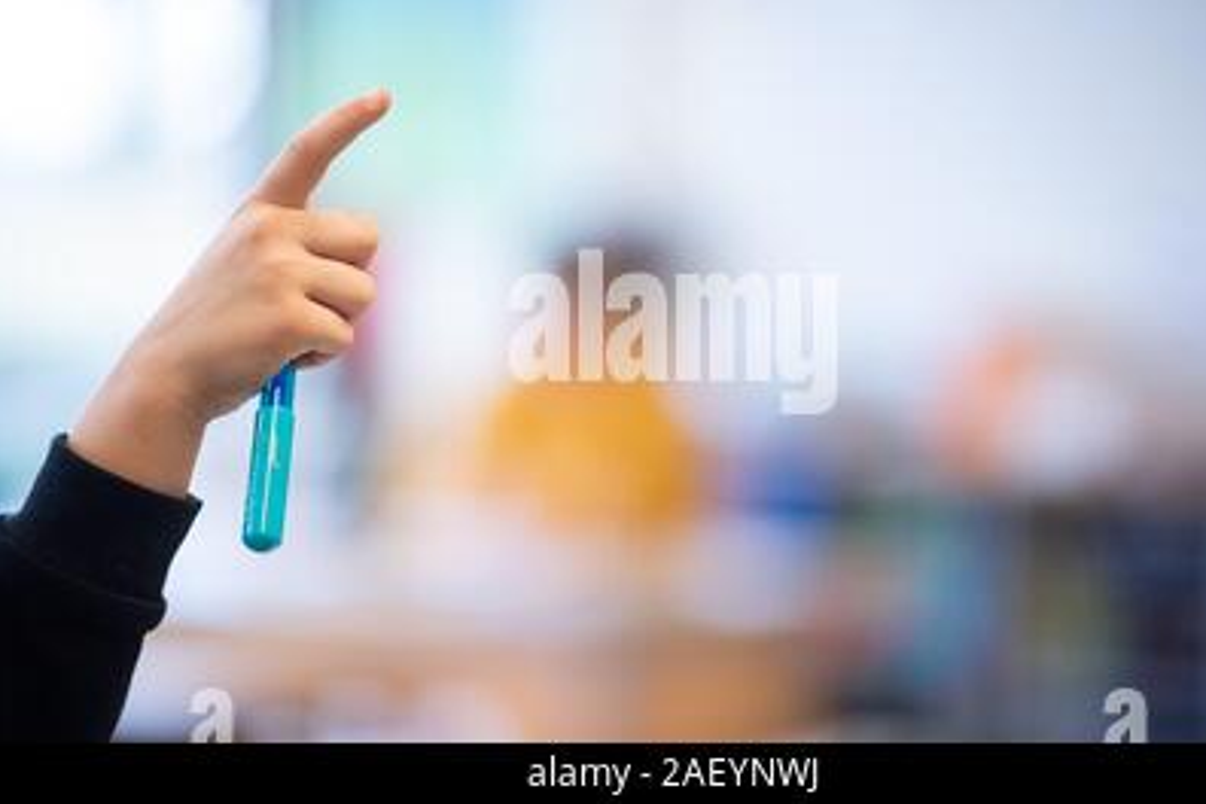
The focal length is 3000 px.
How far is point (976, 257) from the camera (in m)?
1.30
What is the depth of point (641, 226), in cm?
127.7
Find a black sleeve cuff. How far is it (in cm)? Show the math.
Position in the image: (102, 525)
Edge pixels: (28, 497), (175, 552)
Span in pixels = √((175 − 28)² + (552 − 497)²) = 157 px
Physical span ≈ 6.0 cm
Depth = focal length × physical span / span in pixels = 3000 × 6.0 / 157 = 114.6 cm
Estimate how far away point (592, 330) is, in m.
1.29
